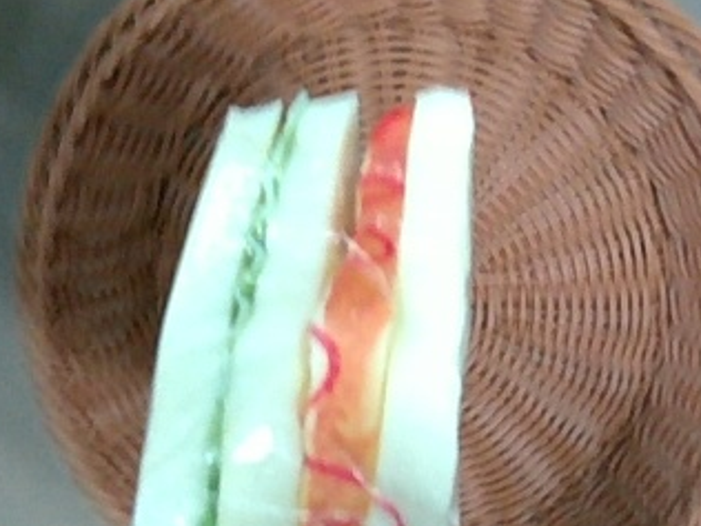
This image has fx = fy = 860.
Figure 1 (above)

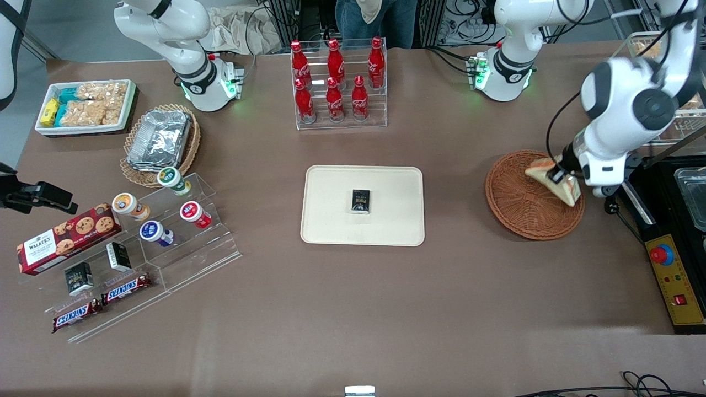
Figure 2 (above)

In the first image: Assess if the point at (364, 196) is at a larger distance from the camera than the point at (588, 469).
no
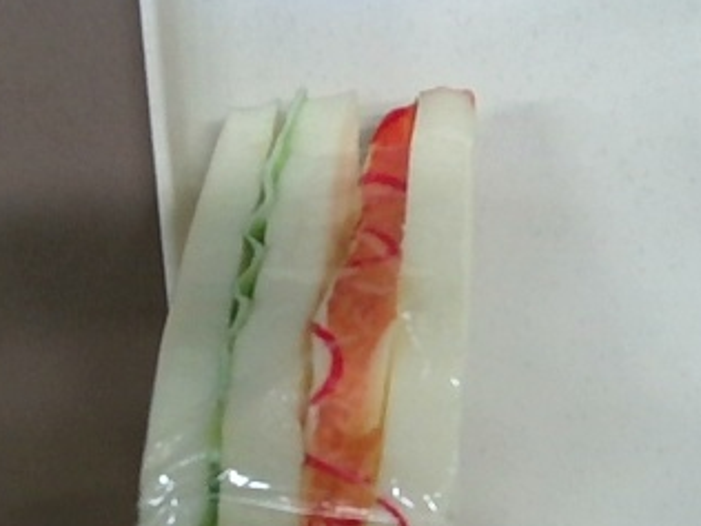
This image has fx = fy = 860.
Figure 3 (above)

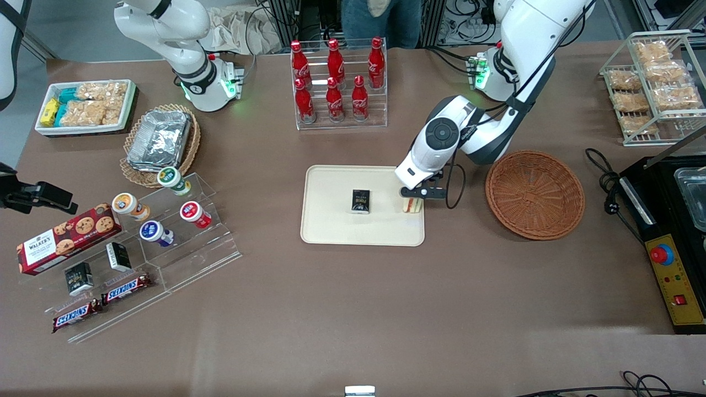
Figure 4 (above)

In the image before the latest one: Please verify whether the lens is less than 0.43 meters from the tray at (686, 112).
yes
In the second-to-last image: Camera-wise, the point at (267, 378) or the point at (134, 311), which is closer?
point at (267, 378)
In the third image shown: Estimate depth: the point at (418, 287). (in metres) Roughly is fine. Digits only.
0.13
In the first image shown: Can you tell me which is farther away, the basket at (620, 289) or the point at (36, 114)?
point at (36, 114)
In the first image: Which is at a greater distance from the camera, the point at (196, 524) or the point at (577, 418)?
point at (577, 418)
